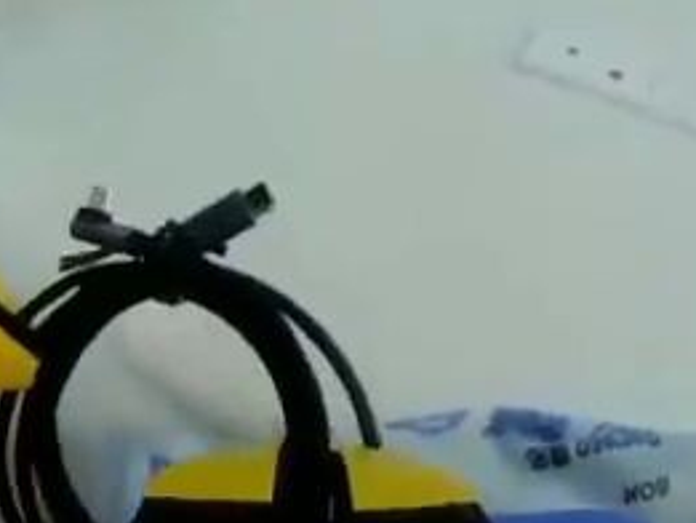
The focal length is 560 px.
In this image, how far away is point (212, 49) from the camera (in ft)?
1.136

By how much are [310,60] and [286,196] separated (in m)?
0.121

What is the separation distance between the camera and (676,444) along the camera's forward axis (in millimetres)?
145

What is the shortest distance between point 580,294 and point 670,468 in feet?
0.266

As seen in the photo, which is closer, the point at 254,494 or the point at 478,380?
the point at 254,494

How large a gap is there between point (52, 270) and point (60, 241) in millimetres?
18

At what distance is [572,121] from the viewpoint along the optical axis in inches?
10.75

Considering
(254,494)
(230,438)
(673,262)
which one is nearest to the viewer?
(254,494)

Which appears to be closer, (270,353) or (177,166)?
(270,353)

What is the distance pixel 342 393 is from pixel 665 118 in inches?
9.06

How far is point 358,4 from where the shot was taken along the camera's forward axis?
378mm

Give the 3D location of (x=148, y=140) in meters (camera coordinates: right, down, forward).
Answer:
(-0.107, -0.064, 0.284)

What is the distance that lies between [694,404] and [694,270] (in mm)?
63

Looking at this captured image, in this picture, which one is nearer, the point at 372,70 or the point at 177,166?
the point at 177,166

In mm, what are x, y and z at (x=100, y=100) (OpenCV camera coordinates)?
(-154, -98, 318)

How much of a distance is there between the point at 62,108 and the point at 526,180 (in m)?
0.277

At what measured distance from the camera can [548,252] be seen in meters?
0.219

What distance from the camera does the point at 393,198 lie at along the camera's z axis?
0.801ft

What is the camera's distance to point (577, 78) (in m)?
0.299

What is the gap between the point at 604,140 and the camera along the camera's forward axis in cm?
26.2

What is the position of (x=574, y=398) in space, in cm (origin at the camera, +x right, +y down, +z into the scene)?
(7.6, 4.7, 17.7)

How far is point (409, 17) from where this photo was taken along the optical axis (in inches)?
14.10

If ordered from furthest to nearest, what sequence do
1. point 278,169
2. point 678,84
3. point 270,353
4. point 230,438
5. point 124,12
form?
point 124,12 → point 678,84 → point 278,169 → point 230,438 → point 270,353
